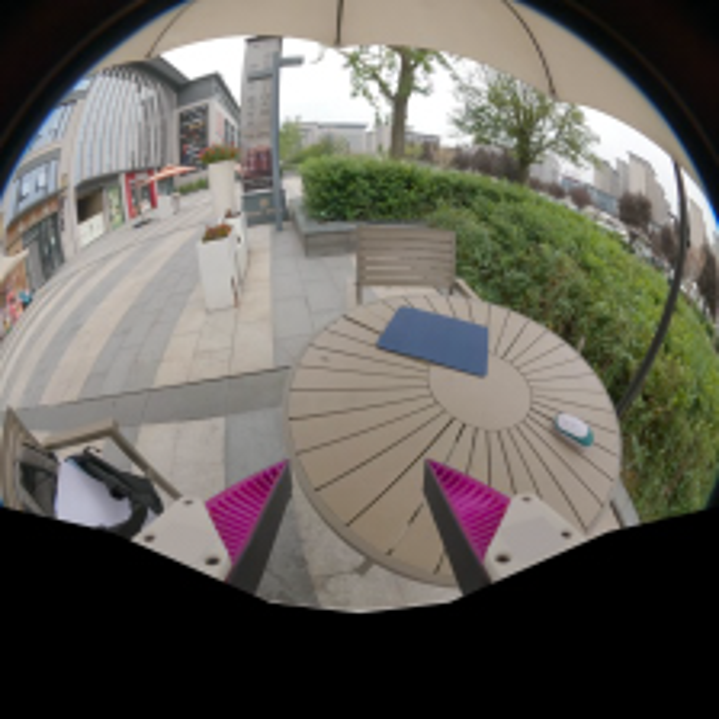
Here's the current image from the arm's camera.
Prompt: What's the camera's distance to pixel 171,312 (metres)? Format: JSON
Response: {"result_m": 2.18}

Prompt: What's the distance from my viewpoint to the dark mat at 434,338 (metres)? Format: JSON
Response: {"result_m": 0.67}

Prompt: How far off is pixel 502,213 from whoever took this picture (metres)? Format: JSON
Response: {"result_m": 2.61}

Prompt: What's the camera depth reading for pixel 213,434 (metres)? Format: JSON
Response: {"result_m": 1.30}

